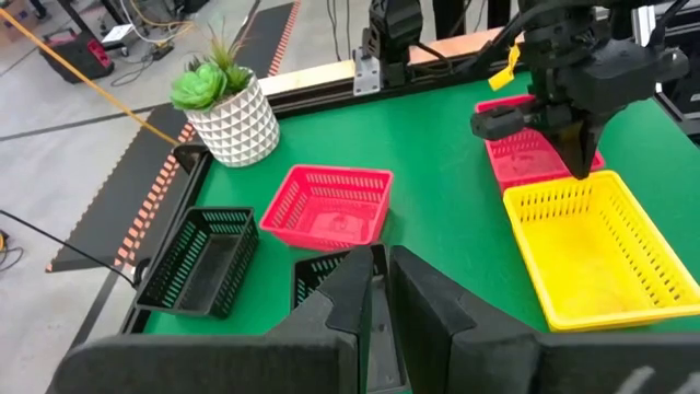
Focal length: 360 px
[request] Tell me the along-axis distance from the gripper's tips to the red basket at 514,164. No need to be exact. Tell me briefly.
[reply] 38 centimetres or so.
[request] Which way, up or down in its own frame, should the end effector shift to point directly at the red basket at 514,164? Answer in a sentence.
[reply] Move the gripper down.
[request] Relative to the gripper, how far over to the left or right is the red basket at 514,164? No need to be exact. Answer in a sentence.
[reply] My estimate is 21 centimetres to the right.
